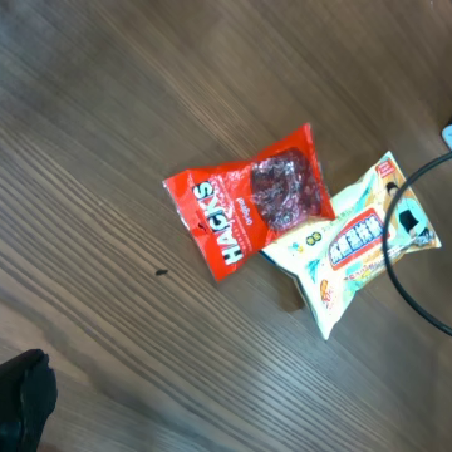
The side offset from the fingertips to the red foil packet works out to 0.013 metres left.
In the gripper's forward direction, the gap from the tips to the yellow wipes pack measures 0.333 metres.
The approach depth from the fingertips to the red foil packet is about 0.308 metres.
